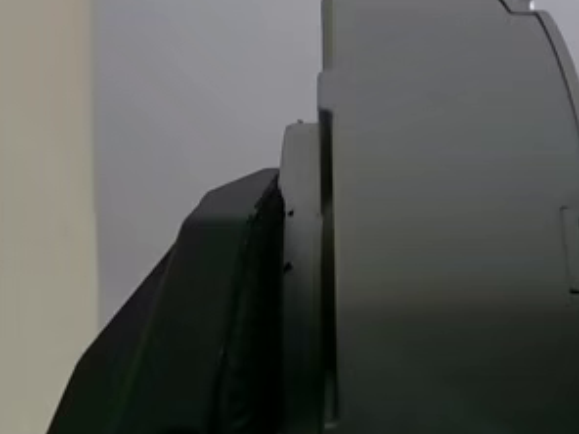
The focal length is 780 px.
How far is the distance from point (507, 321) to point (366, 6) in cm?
5.0

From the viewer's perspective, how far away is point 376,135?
8.8 cm

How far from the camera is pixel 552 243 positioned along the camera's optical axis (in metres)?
0.080

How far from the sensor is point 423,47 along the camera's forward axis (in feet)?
0.322

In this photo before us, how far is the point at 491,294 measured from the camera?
0.078 meters

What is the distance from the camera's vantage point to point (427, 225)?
8.1 cm

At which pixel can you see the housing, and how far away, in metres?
(466, 294), 0.078 metres

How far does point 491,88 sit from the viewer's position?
0.093 metres

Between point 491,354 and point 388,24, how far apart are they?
0.156ft

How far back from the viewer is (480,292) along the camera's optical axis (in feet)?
0.256

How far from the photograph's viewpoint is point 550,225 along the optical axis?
0.081 m

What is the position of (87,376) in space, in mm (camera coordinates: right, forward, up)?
(-17, 69, -13)

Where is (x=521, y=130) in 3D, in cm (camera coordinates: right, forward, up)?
(2.7, 8.8, 1.0)

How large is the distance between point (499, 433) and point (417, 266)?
18mm
